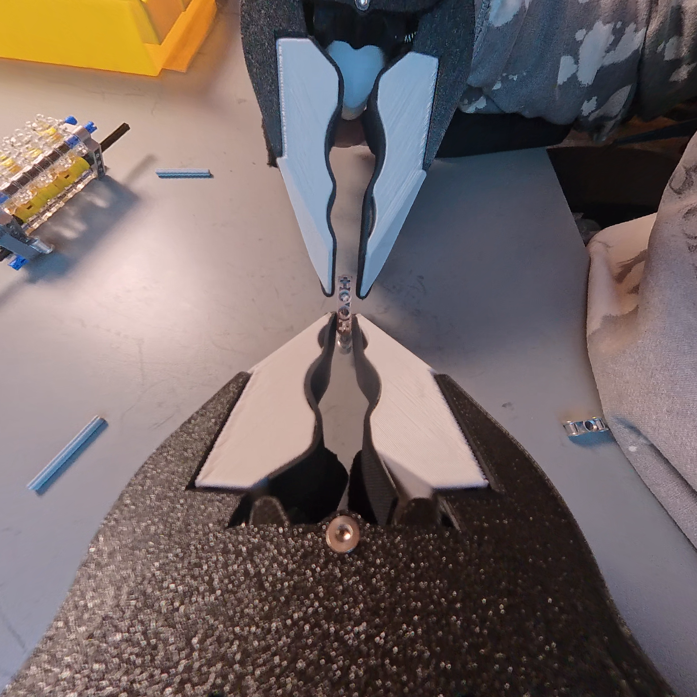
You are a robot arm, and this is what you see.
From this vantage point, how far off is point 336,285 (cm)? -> 19.8
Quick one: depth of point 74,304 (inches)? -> 7.1
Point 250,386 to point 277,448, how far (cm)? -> 2.6
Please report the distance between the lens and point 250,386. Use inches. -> 3.6
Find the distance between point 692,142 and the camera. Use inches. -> 7.5
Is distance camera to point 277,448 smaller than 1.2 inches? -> No
